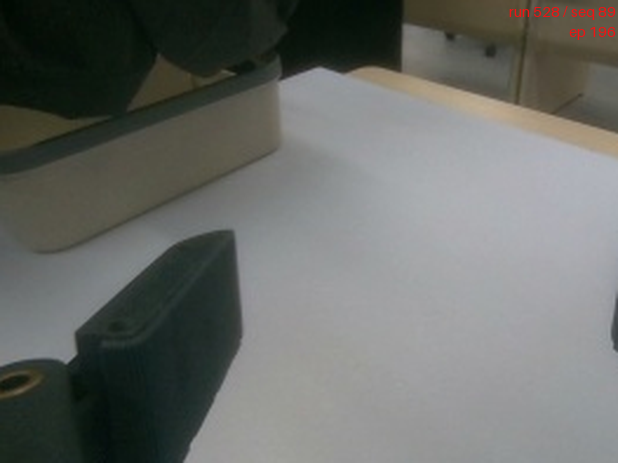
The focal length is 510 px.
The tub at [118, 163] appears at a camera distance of 16.3 inches.
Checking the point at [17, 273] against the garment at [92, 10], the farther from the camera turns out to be the point at [17, 273].
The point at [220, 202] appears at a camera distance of 17.8 inches.
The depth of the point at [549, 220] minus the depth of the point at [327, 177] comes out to -3.5 inches.
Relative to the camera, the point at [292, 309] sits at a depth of 13.3 inches.
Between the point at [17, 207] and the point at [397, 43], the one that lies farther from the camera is the point at [397, 43].
